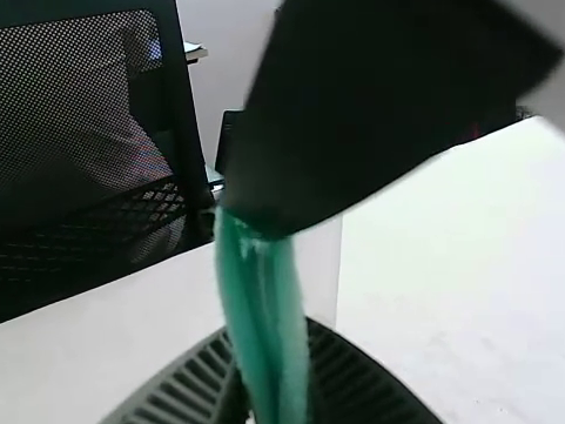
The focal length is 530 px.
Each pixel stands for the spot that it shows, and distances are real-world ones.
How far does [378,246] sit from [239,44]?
192.3 cm

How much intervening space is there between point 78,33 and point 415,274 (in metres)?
0.516

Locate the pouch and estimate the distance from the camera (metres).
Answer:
(266,325), 0.116 metres

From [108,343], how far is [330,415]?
36.2cm

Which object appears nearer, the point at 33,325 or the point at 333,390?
the point at 333,390

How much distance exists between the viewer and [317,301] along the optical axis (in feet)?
1.400

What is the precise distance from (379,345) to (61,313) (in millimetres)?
281

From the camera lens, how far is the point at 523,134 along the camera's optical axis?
0.654m

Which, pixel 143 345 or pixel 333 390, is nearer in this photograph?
pixel 333 390

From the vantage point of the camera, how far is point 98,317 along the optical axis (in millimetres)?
456

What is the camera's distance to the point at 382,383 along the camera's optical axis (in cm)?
10.6

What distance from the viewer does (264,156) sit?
97 millimetres

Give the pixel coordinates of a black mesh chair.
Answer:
(42, 172)

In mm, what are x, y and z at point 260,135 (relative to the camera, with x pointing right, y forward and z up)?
(-4, 95, 14)

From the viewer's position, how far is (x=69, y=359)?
0.415m

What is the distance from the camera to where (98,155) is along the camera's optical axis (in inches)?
29.94

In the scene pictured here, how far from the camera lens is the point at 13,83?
2.185ft

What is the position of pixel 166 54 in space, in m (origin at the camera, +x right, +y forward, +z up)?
(-0.158, 0.733, 0.214)

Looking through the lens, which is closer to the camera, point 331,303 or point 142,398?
point 142,398
